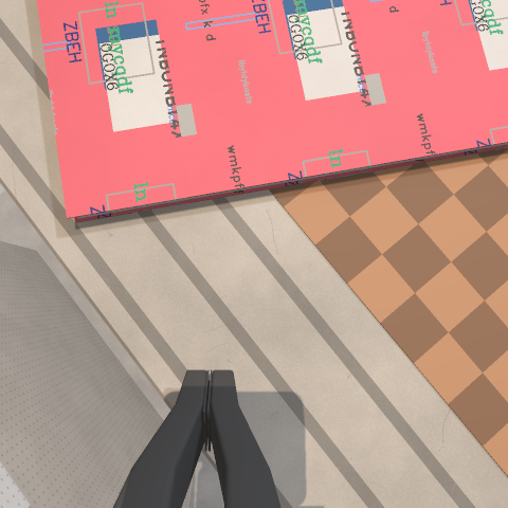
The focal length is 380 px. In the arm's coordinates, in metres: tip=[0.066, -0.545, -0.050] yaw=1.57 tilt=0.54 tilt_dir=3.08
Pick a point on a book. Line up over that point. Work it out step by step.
Book: pixel (275, 93)
Where the gripper would land: (211, 383)
Error right in the image ≈ 0.028 m
Error up in the image ≈ 0.128 m
Image right, in the arm's axes = (cos(yaw), sin(yaw)) = (cos(1.57), sin(1.57)) = (0.001, 1.000)
Image up, in the arm's axes = (-sin(yaw), cos(yaw)) = (-1.000, 0.001)
Move = error right × image right + error up × image up = 0.028 × (0.001, 1.000) + 0.128 × (-1.000, 0.001) = (-0.128, 0.028) m
New position = tip + move = (0.066, -0.545) + (-0.128, 0.028) = (-0.062, -0.517) m
Distance to move = √((-0.128)² + 0.028²) = 0.131 m
Already lined up (within 0.02 m)? 0.131 ≥ 0.02, so no
